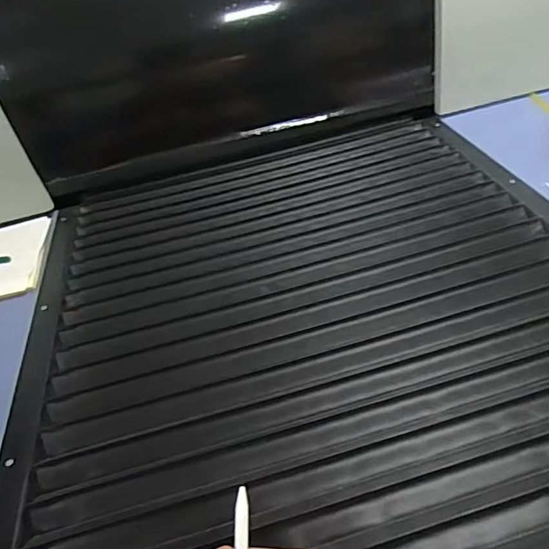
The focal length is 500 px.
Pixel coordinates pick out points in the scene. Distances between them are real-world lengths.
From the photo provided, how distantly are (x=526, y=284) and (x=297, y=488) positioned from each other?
40.4 centimetres

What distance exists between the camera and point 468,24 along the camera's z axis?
3.248ft

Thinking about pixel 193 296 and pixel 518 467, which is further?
pixel 193 296

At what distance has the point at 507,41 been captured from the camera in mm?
1015

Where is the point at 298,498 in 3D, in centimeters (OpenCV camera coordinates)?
(2.4, 21.5, 45.9)

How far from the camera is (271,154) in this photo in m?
1.042

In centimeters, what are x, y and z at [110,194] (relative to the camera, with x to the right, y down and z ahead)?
(-32.1, -15.3, 105.1)

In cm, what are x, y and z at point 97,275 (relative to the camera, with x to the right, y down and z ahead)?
(-28.4, 0.6, 84.1)

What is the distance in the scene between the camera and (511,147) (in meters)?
0.882

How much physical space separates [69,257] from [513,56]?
3.069 feet

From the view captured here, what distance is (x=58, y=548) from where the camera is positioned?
1.488 ft

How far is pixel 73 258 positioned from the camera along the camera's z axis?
876 mm

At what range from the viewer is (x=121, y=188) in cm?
106.5

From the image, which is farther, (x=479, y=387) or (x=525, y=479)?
(x=479, y=387)

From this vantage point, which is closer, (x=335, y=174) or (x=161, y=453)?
(x=161, y=453)

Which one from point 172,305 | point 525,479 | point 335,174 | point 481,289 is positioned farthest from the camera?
point 335,174

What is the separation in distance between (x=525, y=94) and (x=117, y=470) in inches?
41.30

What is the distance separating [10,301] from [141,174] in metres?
0.392

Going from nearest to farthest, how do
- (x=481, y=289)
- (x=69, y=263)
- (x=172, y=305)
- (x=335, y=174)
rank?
(x=481, y=289) → (x=172, y=305) → (x=69, y=263) → (x=335, y=174)

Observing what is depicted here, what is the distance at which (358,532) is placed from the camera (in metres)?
0.421

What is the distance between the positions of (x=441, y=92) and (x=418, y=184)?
0.854ft

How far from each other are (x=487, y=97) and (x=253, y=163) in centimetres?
50.2

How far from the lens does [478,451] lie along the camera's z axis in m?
0.468
